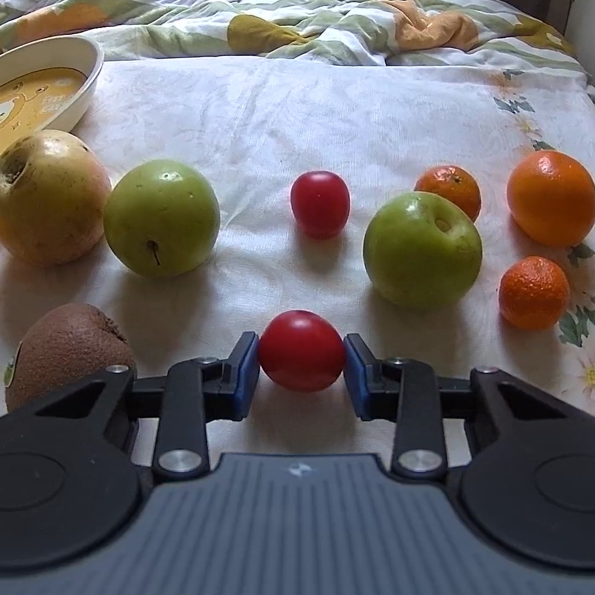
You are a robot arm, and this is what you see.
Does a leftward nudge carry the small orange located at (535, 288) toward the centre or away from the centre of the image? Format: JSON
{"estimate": "toward the centre"}
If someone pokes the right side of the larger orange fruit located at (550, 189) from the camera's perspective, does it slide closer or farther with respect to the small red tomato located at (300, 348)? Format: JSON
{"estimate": "closer"}
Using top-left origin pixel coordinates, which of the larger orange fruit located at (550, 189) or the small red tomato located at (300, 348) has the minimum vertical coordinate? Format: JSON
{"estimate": "the larger orange fruit"}
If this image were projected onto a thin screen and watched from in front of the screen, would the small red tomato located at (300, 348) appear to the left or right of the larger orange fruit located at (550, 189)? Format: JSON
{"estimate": "left"}
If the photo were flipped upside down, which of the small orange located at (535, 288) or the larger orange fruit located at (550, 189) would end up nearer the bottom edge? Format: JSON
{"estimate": "the larger orange fruit"}
